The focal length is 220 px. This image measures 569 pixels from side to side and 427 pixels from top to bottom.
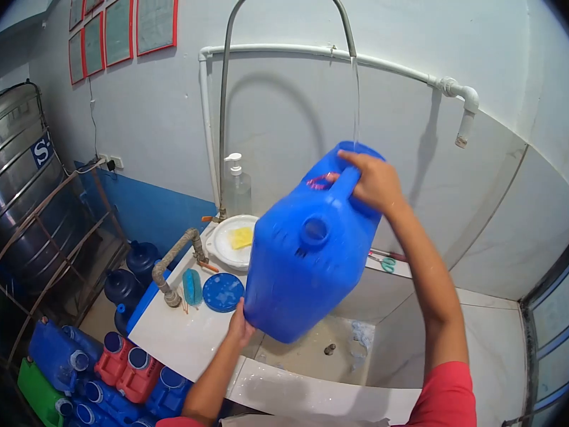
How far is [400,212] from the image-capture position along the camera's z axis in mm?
313

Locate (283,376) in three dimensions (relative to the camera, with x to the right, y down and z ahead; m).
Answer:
(0.000, 0.402, 0.433)

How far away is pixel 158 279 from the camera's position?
446mm

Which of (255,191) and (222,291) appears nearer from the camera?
(222,291)

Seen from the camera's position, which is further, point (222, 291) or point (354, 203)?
point (222, 291)

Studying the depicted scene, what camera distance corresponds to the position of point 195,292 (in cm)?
56.0

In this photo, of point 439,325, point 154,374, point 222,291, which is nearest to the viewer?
point 439,325

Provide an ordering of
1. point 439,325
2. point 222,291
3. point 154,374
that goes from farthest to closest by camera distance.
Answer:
point 154,374, point 222,291, point 439,325

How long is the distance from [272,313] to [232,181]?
1.502 feet

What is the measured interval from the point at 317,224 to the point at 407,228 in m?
0.165

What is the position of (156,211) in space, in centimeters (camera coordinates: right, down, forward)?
(-70.8, -0.9, 107.2)

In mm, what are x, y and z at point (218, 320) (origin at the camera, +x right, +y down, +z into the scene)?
(-179, 293, 529)

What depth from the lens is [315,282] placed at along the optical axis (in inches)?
10.58

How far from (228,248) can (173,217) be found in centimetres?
56.4

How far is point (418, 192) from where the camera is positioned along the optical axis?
562mm

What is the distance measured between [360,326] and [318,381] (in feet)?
1.917

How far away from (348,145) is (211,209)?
0.665 metres

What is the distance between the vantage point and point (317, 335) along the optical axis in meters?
0.903

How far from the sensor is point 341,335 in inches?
34.77

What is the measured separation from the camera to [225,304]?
0.553 meters

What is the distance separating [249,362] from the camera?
0.452 metres

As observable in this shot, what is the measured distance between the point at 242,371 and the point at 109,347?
34.10 inches
